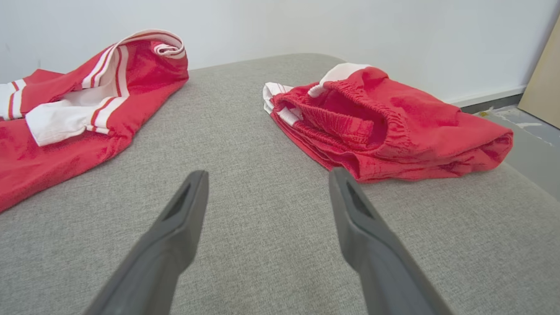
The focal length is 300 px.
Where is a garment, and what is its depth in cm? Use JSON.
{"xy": [368, 126], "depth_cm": 22.7}
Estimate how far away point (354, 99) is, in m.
0.243
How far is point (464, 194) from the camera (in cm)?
23.4
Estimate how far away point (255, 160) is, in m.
0.255
